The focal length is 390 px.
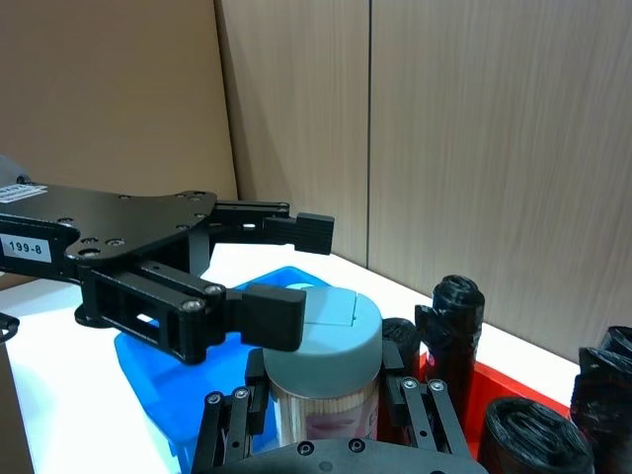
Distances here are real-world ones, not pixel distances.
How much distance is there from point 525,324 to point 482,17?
1.193ft

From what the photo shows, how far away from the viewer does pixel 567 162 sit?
397mm

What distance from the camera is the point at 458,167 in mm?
490

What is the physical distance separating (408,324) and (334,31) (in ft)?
1.582

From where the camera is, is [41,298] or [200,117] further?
[200,117]

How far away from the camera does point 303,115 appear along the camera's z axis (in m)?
0.680

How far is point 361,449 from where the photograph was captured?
0.108 meters

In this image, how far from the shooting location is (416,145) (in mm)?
528

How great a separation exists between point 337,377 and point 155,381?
0.380 metres

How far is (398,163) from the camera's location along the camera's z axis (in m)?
0.560

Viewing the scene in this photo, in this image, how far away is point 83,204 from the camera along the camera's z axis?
0.158 m

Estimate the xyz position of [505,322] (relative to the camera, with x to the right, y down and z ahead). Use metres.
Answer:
(0.249, 0.111, 0.505)

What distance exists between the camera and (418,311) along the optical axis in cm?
32.2

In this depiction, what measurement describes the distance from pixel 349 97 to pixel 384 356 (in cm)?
51.4

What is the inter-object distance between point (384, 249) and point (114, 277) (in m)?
0.544

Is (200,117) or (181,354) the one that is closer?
(181,354)

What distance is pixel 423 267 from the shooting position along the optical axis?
58.2 cm

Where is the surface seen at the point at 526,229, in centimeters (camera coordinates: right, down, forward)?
(24.6, -0.9, 44.8)

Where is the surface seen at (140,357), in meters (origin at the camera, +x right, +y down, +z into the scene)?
(-0.190, 0.132, 0.424)

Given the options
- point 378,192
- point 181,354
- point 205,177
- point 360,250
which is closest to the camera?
point 181,354

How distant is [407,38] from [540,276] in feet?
1.099

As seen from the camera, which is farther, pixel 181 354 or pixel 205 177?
pixel 205 177

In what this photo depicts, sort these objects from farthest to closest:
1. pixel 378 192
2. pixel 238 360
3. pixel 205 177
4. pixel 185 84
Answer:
pixel 205 177
pixel 185 84
pixel 378 192
pixel 238 360
